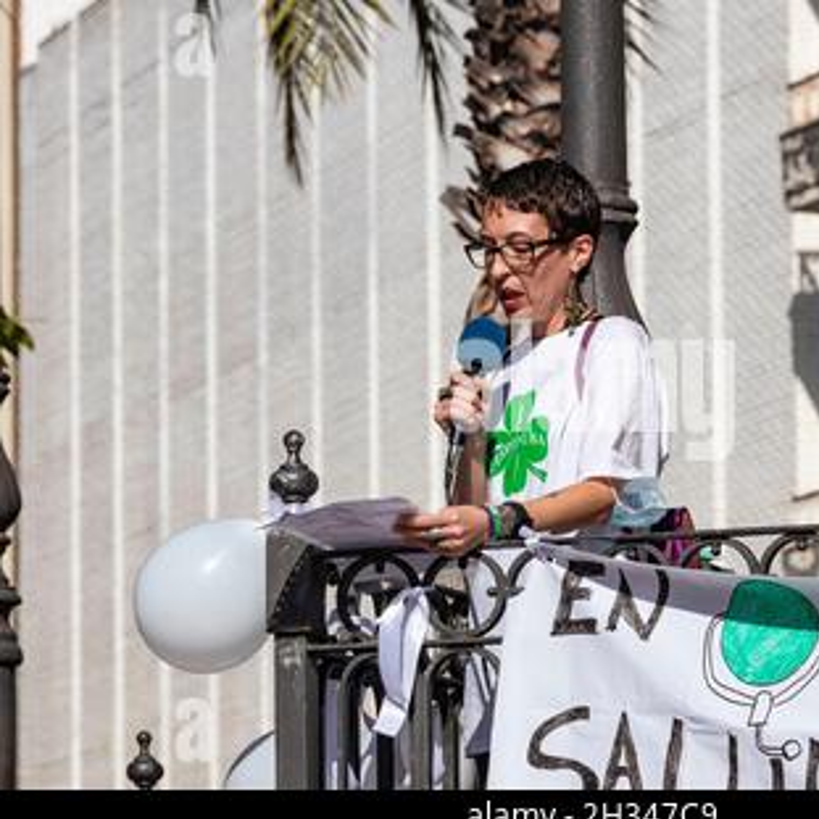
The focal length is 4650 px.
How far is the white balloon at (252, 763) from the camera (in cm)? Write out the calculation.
Edge pixels: (270, 731), (270, 790)
Physical span ~ 17.9 cm
Span in pixels = 790 - 731 = 59 px
Distance from the camera = focal length * physical span / span in pixels = 4650 * 17.9 / 59 = 1410.8 cm
